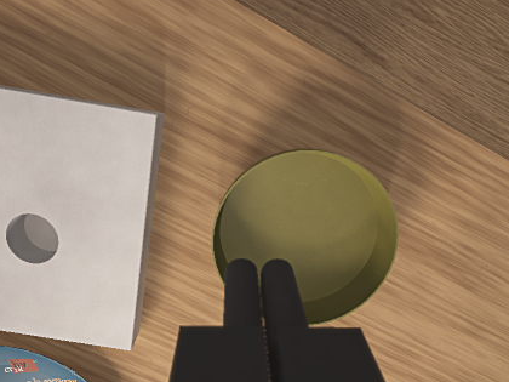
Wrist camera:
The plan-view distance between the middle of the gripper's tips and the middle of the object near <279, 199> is 3.1 cm.
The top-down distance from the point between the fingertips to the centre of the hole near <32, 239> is 12.7 cm.
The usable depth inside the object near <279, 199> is 2.3 cm.
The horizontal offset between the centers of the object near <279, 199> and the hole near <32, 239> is 15.6 cm.
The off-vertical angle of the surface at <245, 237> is 90°.
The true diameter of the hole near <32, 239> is 3.1 cm.
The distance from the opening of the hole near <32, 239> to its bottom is 2.2 cm.
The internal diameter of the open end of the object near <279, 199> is 10.1 cm.
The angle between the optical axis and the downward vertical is 12°.
